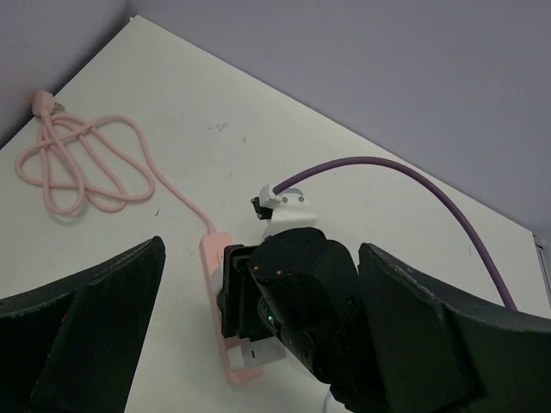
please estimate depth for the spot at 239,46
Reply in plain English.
The camera is separated from the spot at 239,46 by 26.4 inches.
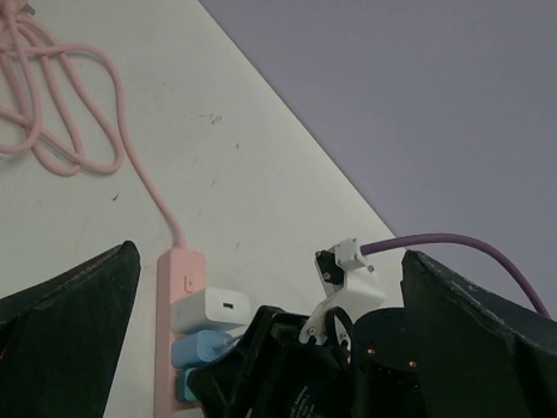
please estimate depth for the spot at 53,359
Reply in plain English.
The camera is separated from the spot at 53,359 by 3.8 inches.
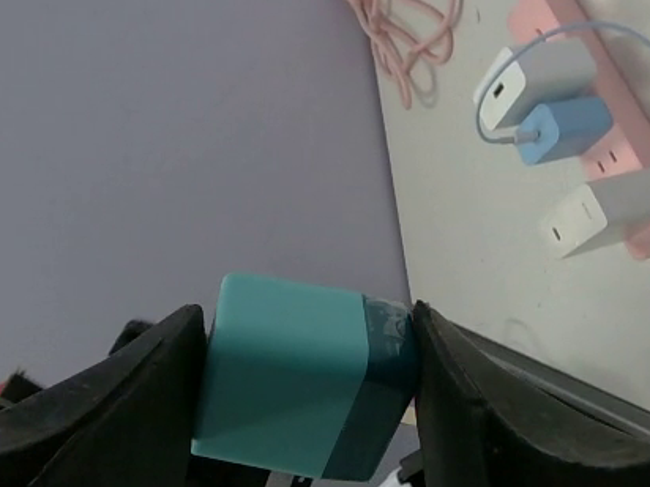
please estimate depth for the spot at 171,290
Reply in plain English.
The camera is separated from the spot at 171,290 by 27.5 inches.
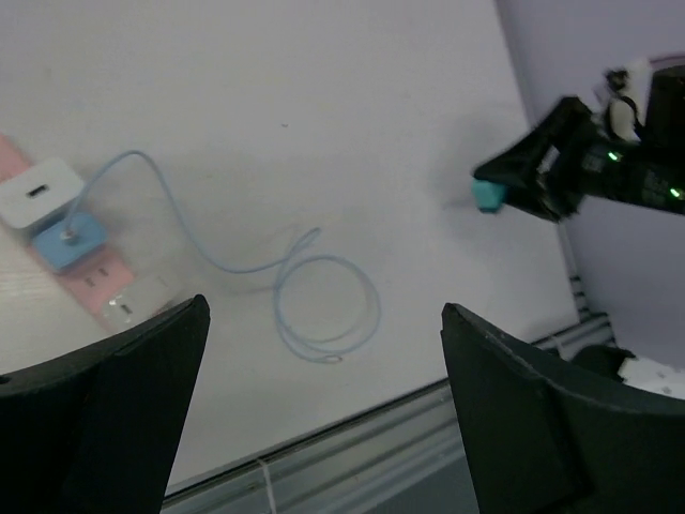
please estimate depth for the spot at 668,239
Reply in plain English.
The camera is separated from the spot at 668,239 by 26.7 inches.
